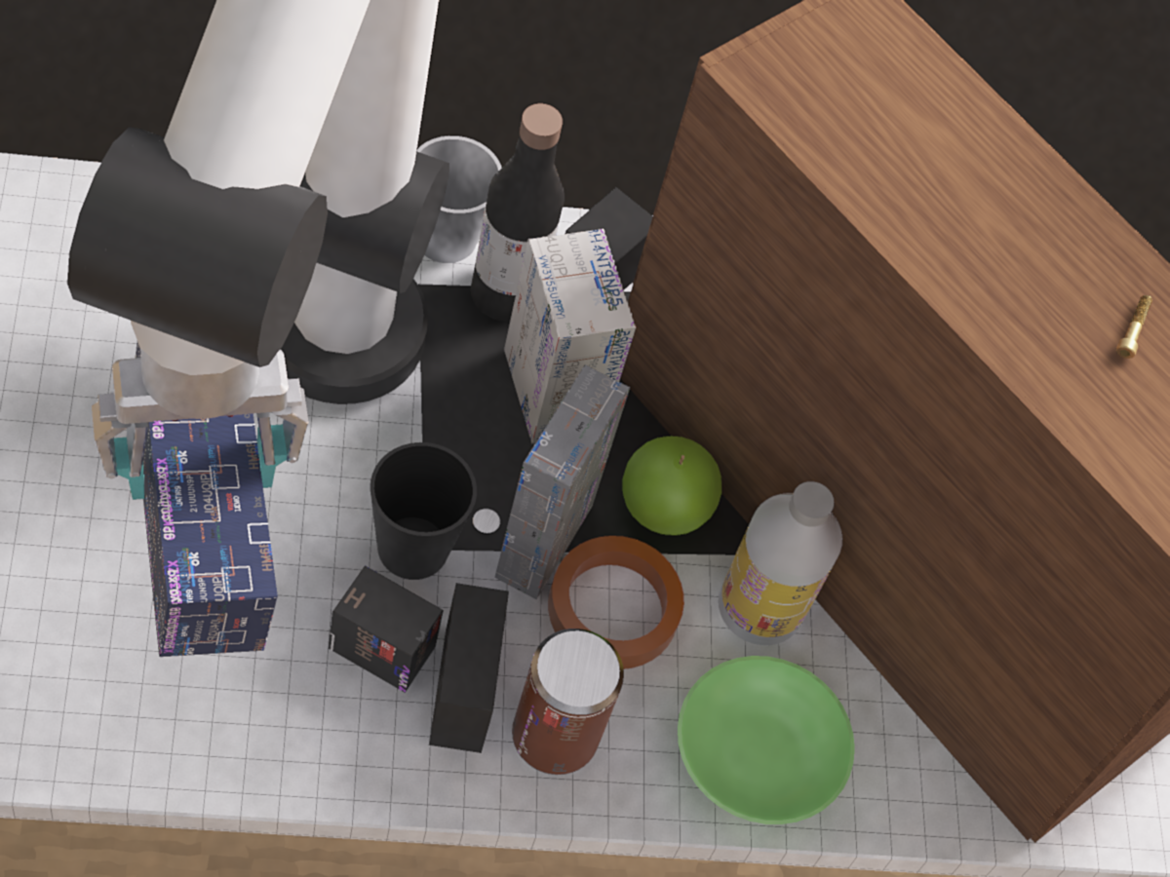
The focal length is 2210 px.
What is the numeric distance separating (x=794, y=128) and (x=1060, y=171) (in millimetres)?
184

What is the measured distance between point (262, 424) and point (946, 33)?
3.280ft

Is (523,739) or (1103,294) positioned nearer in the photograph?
(1103,294)

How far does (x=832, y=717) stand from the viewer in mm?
1677

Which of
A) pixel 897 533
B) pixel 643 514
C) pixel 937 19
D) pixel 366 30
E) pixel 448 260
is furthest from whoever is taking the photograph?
pixel 937 19

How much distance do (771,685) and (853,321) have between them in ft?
1.079

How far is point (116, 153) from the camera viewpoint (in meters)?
1.215

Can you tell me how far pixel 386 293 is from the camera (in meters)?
1.711

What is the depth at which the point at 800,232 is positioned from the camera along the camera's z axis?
1.503 m

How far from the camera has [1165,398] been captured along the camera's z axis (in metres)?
1.416

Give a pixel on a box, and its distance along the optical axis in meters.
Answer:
(384, 629), 1.608 meters

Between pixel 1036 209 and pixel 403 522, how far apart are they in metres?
0.551

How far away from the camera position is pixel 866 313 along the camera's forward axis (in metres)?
1.488

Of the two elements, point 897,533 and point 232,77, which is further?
point 897,533

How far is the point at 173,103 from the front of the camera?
223.8 centimetres

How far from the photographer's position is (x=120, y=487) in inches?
67.21

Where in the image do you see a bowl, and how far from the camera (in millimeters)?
[765,740], 1676 millimeters

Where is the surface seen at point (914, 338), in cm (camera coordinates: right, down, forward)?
(21.7, -6.6, 145.8)

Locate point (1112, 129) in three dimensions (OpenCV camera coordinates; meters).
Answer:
(0.539, -0.316, 2.259)
